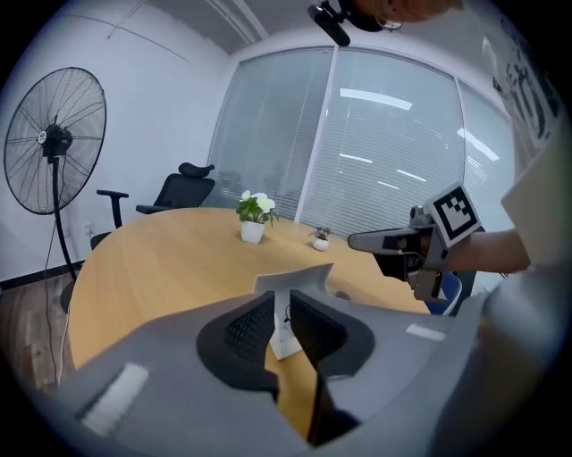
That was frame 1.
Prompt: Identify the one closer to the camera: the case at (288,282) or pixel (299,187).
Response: the case at (288,282)

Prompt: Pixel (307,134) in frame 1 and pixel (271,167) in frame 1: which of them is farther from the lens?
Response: pixel (271,167) in frame 1

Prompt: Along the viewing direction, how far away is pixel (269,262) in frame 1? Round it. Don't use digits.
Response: thirty-three centimetres

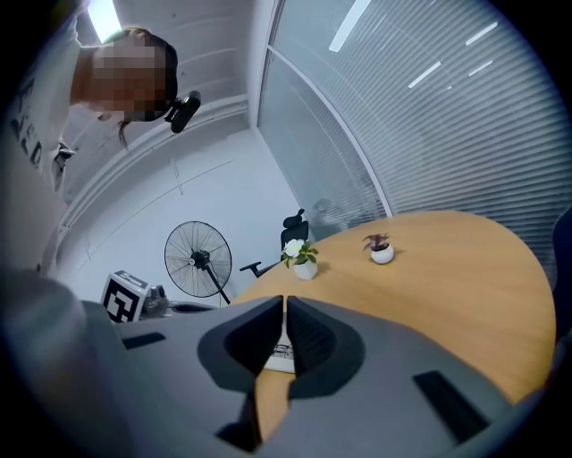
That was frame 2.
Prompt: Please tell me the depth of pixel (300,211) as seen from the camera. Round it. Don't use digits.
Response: one hundred thirty-nine centimetres

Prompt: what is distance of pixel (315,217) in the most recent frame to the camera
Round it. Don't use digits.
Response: one hundred forty-nine centimetres

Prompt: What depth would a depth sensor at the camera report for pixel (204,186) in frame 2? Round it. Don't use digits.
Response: one hundred sixty-seven centimetres

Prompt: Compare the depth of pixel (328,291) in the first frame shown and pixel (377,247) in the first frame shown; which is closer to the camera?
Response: pixel (377,247) in the first frame shown

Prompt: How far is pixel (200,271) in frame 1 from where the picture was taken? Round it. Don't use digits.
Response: twenty-three centimetres

